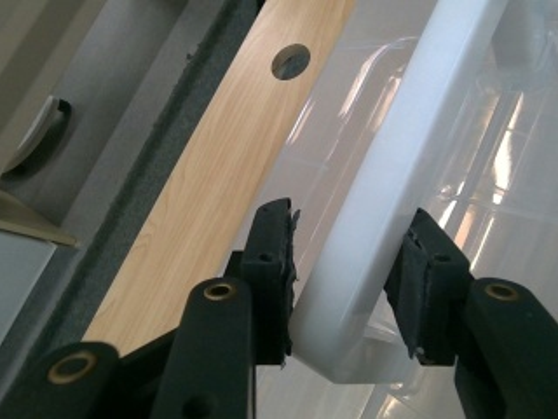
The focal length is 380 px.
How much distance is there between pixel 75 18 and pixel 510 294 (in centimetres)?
144.4

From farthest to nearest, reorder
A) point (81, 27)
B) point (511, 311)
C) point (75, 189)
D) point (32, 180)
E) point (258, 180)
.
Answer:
point (32, 180) → point (75, 189) → point (81, 27) → point (258, 180) → point (511, 311)

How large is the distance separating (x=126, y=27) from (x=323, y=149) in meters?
1.719

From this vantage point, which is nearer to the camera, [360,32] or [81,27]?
[360,32]

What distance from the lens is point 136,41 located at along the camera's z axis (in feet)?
5.461

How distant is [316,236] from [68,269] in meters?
1.304

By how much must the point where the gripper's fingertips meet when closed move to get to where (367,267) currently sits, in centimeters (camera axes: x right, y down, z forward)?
(0.4, 0.7, -2.5)

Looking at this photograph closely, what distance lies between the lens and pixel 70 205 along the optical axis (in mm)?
1505

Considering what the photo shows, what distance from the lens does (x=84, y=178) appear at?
151.8 centimetres

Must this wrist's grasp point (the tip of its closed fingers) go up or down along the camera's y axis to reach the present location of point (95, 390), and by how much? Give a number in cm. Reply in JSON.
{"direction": "down", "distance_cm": 1.8}

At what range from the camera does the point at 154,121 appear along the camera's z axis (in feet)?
4.738

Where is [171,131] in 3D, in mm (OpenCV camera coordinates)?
(-385, -281, 1387)

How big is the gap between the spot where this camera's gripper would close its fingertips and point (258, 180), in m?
0.298

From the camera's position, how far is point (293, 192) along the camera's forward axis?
38.0 cm

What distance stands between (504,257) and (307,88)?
261 mm

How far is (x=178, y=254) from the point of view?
0.422 m

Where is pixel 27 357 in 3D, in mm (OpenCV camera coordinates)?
(-875, 514, 1356)

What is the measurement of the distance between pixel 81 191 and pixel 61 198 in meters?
0.108

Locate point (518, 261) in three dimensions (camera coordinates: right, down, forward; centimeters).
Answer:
(17.6, 3.8, 26.7)

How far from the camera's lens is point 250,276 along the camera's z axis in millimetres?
80

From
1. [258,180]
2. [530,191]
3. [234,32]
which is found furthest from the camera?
[234,32]

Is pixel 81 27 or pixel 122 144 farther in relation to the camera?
pixel 122 144

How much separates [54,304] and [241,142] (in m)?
1.263

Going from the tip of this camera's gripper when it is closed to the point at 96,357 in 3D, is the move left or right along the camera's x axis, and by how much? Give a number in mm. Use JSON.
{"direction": "left", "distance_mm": 44}

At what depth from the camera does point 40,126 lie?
1653 millimetres

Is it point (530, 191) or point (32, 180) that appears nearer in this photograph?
point (530, 191)

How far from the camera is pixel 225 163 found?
433mm
